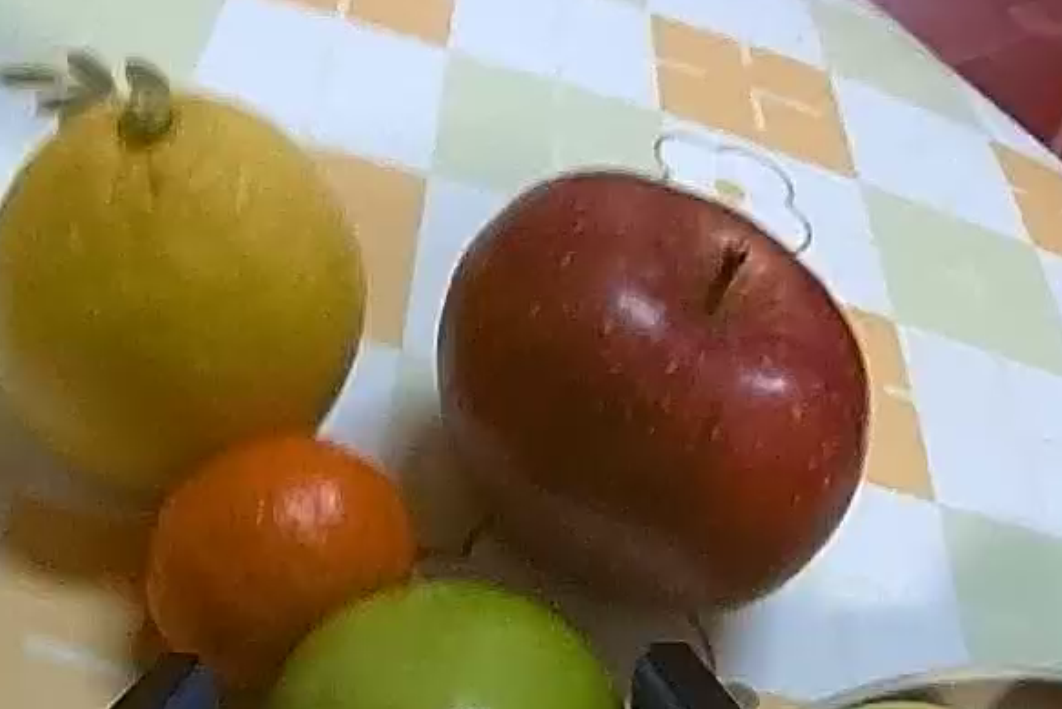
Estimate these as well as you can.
**To hold on to the yellow citrus at (173, 281) with a single half-width crop, which side should I cut away, right or left?
1) left
2) right**
2

**From the camera's view, which side of the red apple at (656, 381) should you push, right or left, to slide it toward the yellow citrus at (173, 281)?
1) right
2) left**
1

